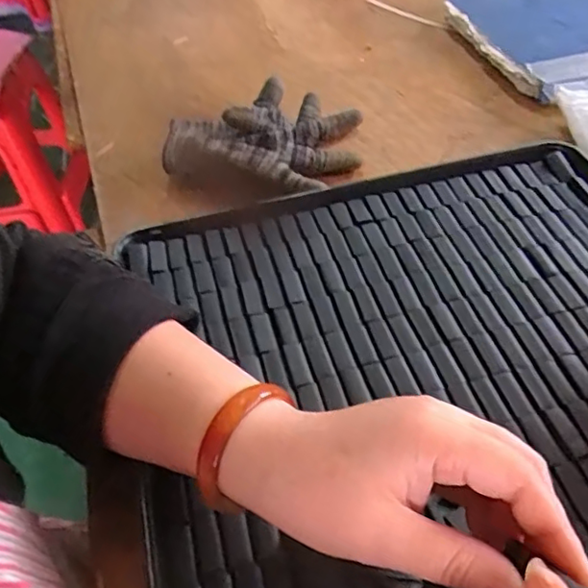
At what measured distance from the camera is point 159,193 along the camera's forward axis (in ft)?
1.76

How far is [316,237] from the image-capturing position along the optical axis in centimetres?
46.5

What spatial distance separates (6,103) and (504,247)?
1.32 m

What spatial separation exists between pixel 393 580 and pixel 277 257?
0.24 m

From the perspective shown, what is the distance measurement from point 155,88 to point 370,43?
26.2 centimetres

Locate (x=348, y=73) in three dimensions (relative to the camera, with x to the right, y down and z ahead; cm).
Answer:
(6.2, -25.1, 67.5)

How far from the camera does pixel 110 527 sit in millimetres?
340

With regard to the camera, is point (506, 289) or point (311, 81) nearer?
point (506, 289)

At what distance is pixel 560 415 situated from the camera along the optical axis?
0.35 meters

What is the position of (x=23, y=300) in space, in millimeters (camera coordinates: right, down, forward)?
(-146, 3, 321)

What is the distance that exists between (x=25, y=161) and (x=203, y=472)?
4.410ft

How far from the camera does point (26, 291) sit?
0.32 meters

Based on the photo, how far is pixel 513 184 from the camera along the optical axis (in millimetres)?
499

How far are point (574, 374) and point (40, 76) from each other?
5.207 feet

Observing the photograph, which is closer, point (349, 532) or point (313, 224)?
point (349, 532)

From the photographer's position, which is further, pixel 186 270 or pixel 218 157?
pixel 218 157

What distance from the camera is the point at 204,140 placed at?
1.793ft

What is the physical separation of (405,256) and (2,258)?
27.4cm

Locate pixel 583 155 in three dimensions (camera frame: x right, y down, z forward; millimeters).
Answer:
(252, -121, 517)

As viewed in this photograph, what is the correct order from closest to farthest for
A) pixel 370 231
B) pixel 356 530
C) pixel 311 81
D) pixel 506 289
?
pixel 356 530 < pixel 506 289 < pixel 370 231 < pixel 311 81

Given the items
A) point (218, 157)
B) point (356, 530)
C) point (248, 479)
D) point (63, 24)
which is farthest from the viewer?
point (63, 24)

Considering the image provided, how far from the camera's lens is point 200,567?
30.4cm

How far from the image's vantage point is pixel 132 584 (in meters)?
0.33
